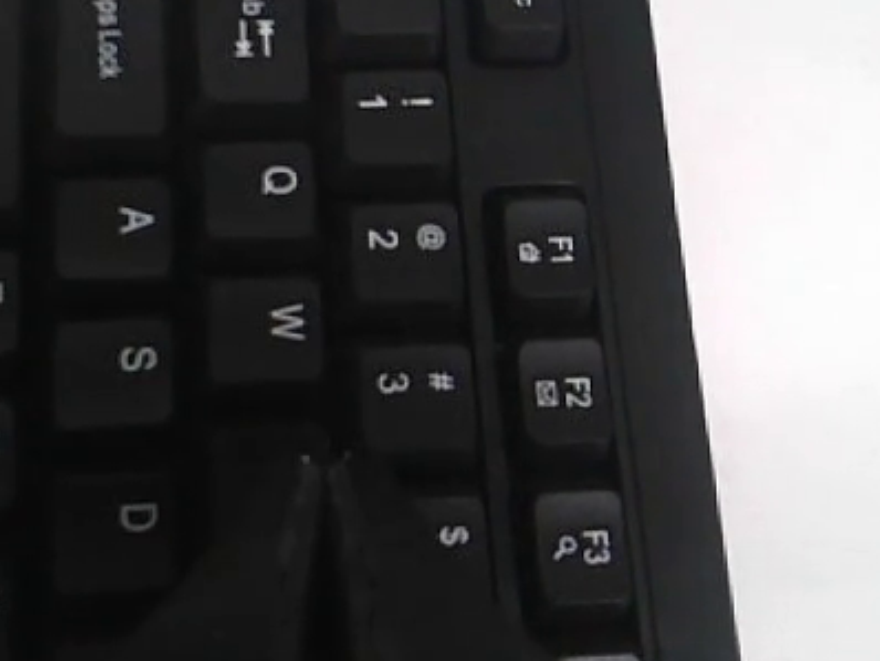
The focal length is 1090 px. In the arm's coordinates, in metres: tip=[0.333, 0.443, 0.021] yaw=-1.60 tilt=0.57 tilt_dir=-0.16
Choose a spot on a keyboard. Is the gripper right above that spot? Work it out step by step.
Keyboard: at (131, 219)
Spot straight below the gripper: (311, 586)
Offset right in the image ≈ -0.023 m
Offset up in the image ≈ 0.045 m
Image right, in the arm's axes = (cos(yaw), sin(yaw)) = (cos(-1.60), sin(-1.60)) = (-0.029, -1.000)
Image up, in the arm's axes = (-sin(yaw), cos(yaw)) = (1.000, -0.029)
Move = offset right · image right + offset up · image up = -0.023 · (-0.029, -1.000) + 0.045 · (1.000, -0.029) = (0.046, 0.022) m
Target = tip + move = (0.333, 0.443) + (0.046, 0.022) = (0.379, 0.465) m
Distance to move = √(0.046² + 0.022²) = 0.051 m
Lined up (within 0.02 m)? 0.051 ≥ 0.02, so no
